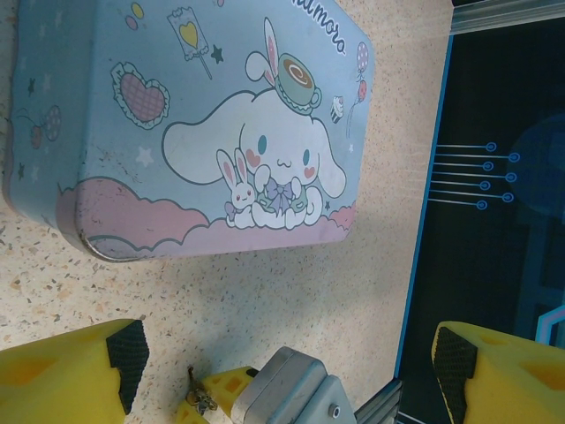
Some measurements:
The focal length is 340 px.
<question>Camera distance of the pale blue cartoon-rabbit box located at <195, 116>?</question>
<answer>I'd estimate 11.8 cm.</answer>
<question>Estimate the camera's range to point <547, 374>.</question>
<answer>About 6.9 cm from the camera.</answer>
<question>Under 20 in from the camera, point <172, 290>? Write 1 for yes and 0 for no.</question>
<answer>1</answer>
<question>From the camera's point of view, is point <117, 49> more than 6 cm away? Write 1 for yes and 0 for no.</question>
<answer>1</answer>
